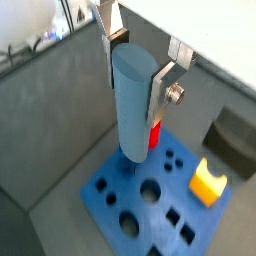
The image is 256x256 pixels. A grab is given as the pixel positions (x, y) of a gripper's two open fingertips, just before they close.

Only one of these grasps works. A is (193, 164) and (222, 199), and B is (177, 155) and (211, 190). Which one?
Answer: A

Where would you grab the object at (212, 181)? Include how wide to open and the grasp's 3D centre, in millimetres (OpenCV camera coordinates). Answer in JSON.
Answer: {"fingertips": [[188, 162], [224, 210]], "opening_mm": 88, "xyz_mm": [158, 82, 306]}

